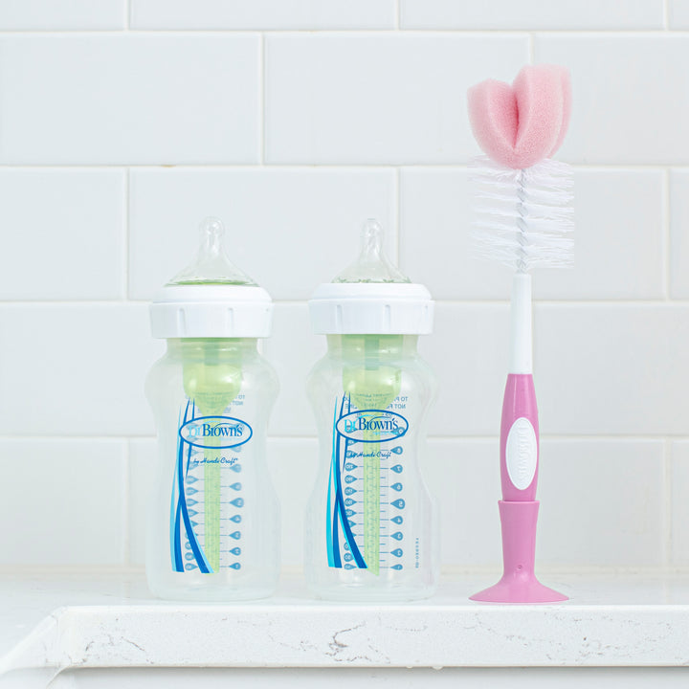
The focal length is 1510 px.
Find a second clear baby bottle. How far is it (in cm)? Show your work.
Position in the image: (370, 435)
Edges: (370, 220), (370, 599)
Span in pixels = 599 - 220 = 379 px
Physical span ~ 18.3 cm
Depth = focal length * physical span / span in pixels = 1510 * 18.3 / 379 = 72.9 cm
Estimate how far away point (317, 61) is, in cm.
84.8
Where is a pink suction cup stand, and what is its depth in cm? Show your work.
Position in the image: (519, 559)
Edges: (518, 502), (519, 602)
Span in pixels = sqrt((519 - 518)**2 + (602 - 502)**2) = 100 px
Physical span ~ 4.8 cm
Depth = focal length * physical span / span in pixels = 1510 * 4.8 / 100 = 72.5 cm
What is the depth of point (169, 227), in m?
0.84
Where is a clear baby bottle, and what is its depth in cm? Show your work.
Position in the image: (211, 436)
Edges: (211, 218), (214, 600)
Span in pixels = sqrt((214 - 211)**2 + (600 - 218)**2) = 382 px
Physical span ~ 18.5 cm
Depth = focal length * physical span / span in pixels = 1510 * 18.5 / 382 = 73.1 cm
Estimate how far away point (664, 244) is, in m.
0.84
